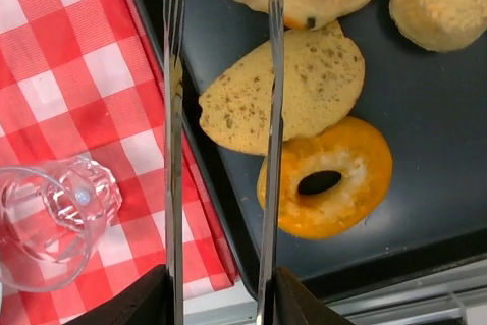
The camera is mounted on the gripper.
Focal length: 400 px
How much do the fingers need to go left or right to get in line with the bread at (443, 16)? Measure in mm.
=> 131 mm to the right
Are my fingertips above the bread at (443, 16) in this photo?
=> no
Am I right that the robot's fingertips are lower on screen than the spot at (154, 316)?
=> no
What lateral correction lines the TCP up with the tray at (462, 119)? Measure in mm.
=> 173 mm to the right
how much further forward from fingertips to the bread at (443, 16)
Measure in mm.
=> 172 mm
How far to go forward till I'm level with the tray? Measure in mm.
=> 169 mm
